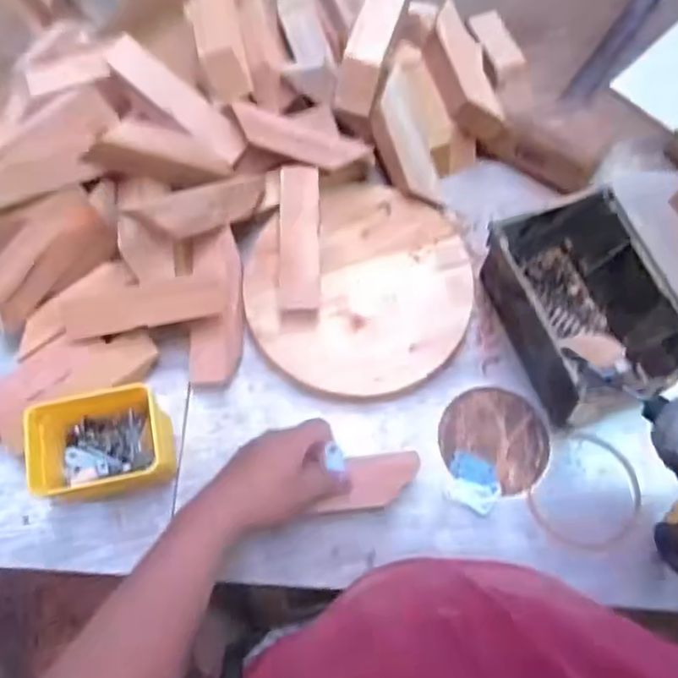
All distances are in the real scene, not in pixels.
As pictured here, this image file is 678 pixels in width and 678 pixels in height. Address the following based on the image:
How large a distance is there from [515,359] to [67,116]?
52.9 centimetres

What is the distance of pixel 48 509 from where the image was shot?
0.593 meters

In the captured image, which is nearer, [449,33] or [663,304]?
[663,304]

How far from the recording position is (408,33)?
0.715 m

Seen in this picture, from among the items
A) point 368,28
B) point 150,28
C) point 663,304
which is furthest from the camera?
point 150,28

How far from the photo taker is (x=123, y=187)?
2.100ft

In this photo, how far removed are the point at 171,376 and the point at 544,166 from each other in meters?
0.473

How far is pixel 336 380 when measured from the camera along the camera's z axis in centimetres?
62.6

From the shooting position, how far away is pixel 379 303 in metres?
0.637

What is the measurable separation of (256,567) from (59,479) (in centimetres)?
20.3

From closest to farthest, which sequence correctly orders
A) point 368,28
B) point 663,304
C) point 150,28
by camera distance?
point 663,304, point 368,28, point 150,28

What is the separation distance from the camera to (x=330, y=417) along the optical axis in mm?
623

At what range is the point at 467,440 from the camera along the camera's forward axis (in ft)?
2.040

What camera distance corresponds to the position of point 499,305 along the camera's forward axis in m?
0.653

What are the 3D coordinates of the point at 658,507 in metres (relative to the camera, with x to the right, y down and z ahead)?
(0.307, 0.162, 0.587)

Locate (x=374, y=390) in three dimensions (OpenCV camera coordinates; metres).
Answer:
(0.037, 0.053, 0.625)

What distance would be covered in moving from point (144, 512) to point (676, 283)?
0.642 metres

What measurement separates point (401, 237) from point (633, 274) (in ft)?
0.768

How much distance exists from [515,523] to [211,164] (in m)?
0.478

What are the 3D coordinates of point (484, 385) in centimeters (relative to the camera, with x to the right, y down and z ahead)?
(15.4, 4.9, 64.5)

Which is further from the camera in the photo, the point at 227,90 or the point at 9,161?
the point at 227,90

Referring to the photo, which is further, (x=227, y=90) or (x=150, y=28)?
(x=150, y=28)

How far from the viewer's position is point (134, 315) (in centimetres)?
61.7
